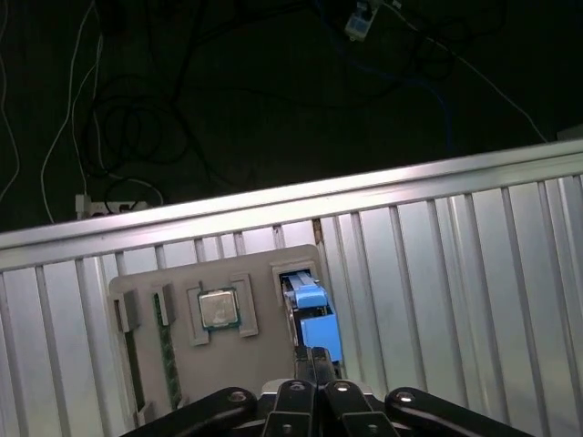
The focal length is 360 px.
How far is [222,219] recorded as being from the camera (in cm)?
36.1

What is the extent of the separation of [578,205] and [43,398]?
0.58 meters

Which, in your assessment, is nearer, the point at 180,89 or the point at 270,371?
the point at 270,371

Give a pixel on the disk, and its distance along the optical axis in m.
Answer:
(314,314), 0.204 m

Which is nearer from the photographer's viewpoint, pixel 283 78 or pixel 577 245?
pixel 577 245

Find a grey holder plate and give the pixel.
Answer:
(182, 285)

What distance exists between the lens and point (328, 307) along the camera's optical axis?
21.1 centimetres

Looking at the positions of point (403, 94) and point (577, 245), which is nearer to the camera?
point (577, 245)

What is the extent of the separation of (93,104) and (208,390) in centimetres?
116.3

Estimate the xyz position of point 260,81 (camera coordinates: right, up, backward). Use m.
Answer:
(-0.102, 0.473, -1.197)

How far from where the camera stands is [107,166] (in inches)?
46.63

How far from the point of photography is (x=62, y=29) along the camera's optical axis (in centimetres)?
118.9

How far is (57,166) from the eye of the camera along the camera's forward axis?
46.59 inches

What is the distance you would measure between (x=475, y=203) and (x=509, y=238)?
0.05 meters

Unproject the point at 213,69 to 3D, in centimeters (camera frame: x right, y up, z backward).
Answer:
(-25.9, 51.1, -119.1)

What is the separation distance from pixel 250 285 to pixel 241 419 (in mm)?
250

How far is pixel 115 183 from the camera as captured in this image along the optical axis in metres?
1.18

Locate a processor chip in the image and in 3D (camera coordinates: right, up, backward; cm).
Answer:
(219,309), at (-6.8, -8.1, -33.8)

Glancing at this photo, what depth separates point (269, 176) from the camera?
47.05 inches

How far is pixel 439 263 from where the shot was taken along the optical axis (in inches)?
14.51
